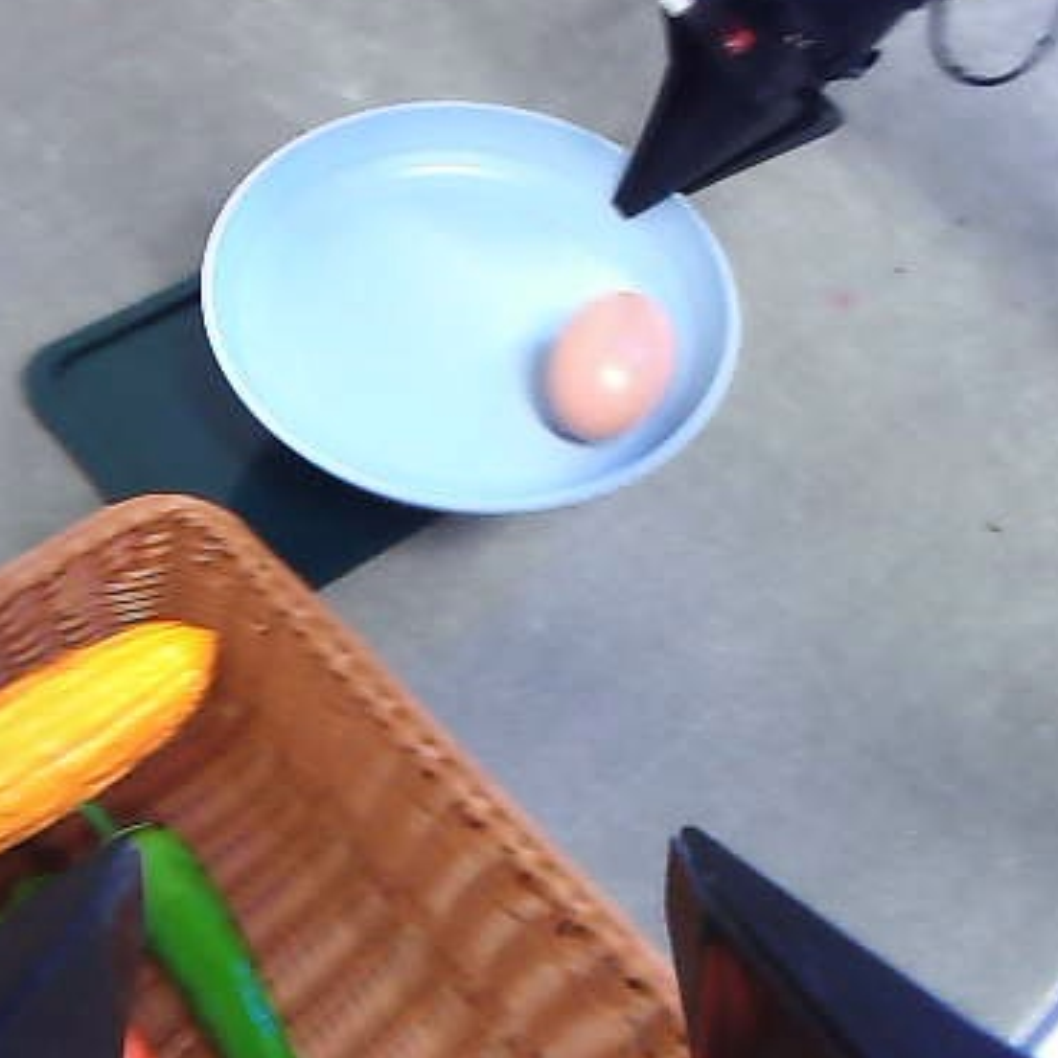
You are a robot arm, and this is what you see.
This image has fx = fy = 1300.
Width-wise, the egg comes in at 67 mm.
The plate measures 219 mm across.
